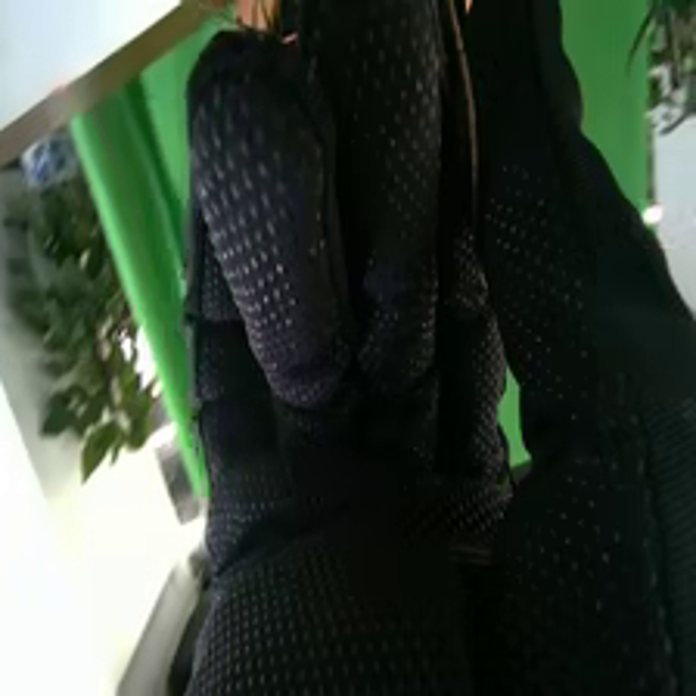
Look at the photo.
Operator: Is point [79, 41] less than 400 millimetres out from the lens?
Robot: yes
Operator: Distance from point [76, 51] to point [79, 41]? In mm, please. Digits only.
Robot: 7
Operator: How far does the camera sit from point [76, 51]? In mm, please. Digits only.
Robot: 235
